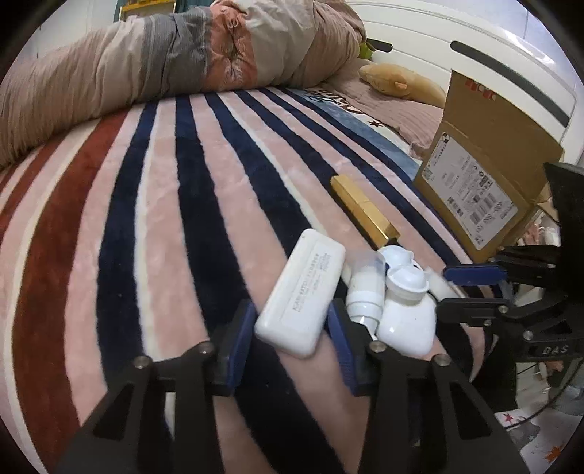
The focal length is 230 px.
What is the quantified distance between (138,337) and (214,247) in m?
0.080

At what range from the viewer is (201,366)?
0.222ft

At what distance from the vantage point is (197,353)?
0.244 feet

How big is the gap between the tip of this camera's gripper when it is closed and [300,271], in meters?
0.021

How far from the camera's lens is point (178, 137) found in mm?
247

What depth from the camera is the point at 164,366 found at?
68 millimetres

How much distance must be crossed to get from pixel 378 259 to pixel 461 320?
0.077 meters

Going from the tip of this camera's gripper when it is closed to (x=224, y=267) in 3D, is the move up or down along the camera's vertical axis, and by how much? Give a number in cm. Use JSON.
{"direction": "up", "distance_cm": 2.1}

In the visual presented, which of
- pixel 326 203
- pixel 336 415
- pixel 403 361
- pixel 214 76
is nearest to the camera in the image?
pixel 403 361

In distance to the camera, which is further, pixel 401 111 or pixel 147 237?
pixel 401 111

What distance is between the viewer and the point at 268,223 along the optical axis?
0.174 m

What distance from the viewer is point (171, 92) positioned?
35.8cm

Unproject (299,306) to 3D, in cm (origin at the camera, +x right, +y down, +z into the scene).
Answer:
(0.5, 3.3, 12.1)

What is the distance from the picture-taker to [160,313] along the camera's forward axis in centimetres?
11.1

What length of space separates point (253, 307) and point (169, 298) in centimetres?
5.3

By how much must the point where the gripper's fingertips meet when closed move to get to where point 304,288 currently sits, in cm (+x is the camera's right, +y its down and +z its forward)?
(0.8, -1.0, -0.3)

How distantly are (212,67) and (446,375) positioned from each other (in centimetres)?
58.2

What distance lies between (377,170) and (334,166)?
0.067 meters

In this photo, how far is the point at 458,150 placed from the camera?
186 millimetres

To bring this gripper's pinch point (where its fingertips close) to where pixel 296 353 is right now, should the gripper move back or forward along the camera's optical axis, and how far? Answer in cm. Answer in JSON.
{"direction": "back", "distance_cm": 2.1}

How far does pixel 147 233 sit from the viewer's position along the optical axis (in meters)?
0.143

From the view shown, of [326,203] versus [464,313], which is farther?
[326,203]

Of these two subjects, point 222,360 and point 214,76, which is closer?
point 222,360

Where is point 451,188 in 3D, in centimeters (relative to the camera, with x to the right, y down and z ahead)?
(19.7, -7.1, 21.5)

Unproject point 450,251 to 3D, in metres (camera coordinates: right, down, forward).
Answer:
(0.175, 0.005, 0.199)

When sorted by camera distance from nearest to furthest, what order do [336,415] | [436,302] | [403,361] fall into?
[403,361] < [336,415] < [436,302]

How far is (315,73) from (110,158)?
573 mm
